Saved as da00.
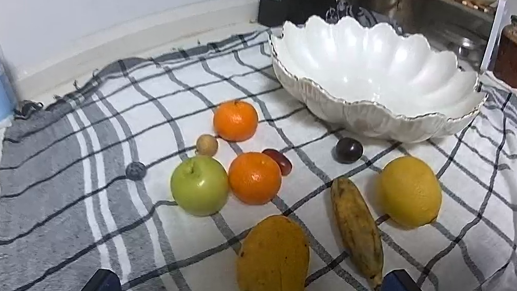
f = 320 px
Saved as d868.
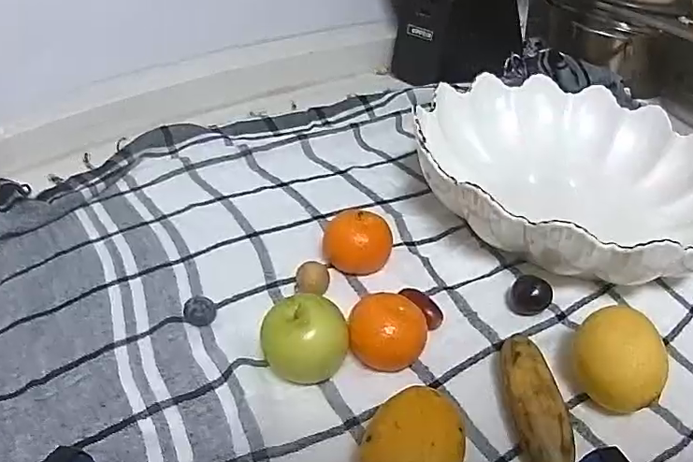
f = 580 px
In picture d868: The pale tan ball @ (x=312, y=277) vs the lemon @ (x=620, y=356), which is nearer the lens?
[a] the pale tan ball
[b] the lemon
[b]
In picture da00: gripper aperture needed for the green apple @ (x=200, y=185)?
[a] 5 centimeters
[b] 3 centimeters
[a]
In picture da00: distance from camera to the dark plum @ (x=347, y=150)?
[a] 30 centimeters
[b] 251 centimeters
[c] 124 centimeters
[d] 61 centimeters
[a]
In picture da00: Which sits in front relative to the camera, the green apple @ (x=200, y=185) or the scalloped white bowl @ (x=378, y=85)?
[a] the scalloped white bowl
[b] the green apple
[b]
